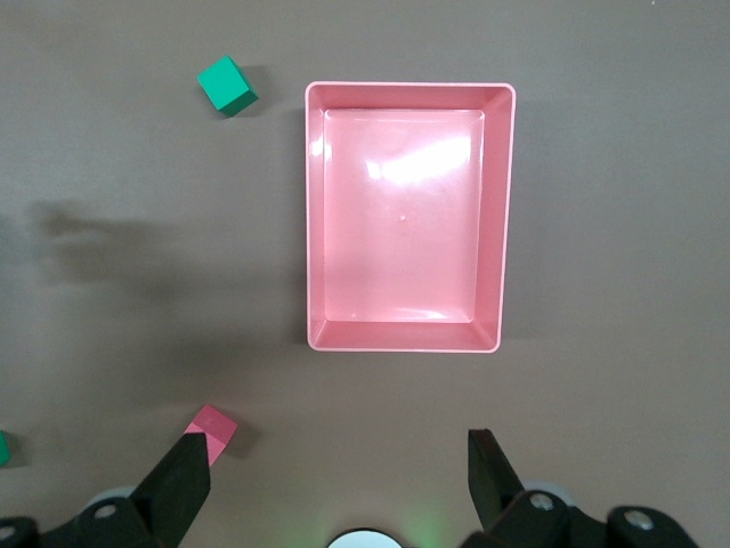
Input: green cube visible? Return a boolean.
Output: true
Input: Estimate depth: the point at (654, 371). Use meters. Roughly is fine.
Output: Depth: 0.66 m.
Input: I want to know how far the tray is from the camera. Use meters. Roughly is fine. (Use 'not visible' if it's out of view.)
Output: Around 0.56 m.
